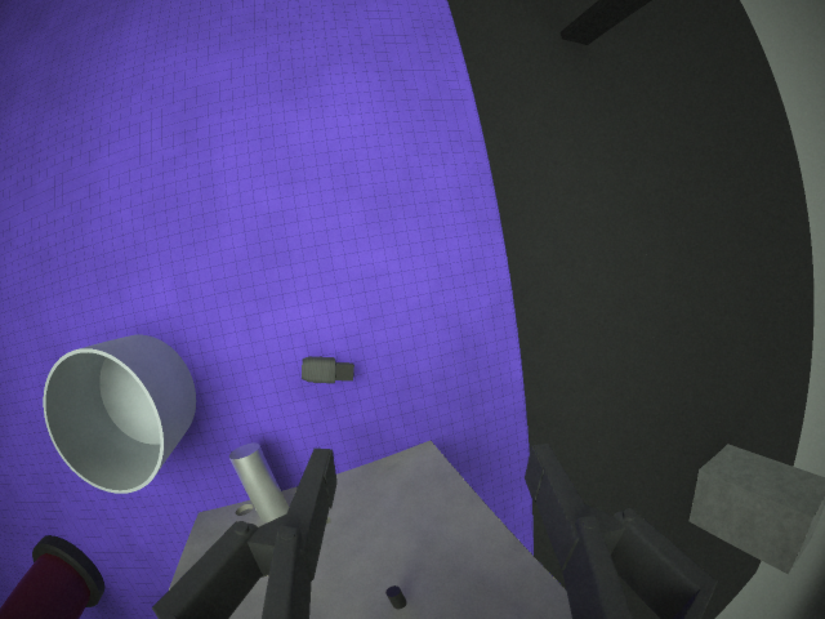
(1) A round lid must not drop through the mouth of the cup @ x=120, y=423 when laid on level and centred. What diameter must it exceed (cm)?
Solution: 9.1 cm
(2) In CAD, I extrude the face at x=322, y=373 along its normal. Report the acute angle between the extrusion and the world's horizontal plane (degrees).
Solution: 89 deg
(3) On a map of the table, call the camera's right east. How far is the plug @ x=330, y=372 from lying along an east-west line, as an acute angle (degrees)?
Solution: 5 deg
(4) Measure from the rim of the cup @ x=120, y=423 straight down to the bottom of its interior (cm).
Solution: 7.7 cm
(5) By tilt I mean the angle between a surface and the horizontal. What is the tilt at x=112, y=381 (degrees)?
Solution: 0 deg
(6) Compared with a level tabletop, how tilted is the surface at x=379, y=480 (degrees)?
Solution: 90 deg
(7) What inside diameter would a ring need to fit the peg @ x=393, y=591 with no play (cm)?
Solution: 0.7 cm
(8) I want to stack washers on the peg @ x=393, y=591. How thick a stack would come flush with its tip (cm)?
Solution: 1.1 cm
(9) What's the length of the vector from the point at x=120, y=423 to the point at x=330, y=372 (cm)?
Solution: 18.9 cm
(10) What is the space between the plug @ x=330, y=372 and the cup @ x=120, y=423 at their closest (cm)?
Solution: 8.7 cm
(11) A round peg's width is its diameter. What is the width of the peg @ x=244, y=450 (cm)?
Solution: 2.5 cm
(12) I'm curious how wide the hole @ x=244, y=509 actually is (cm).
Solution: 1.7 cm
